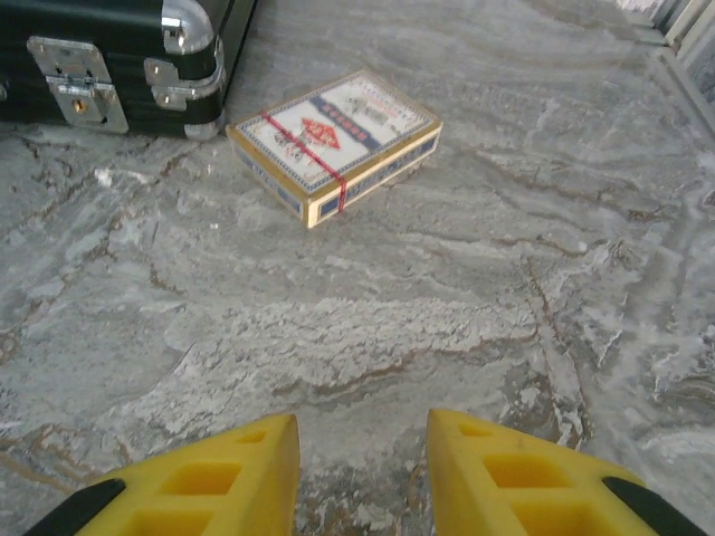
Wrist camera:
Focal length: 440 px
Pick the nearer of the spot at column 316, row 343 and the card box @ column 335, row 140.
the spot at column 316, row 343

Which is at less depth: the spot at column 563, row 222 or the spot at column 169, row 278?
the spot at column 169, row 278

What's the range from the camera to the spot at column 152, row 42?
0.165 m

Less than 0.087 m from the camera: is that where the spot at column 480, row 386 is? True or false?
false

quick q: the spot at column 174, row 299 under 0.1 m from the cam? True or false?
false

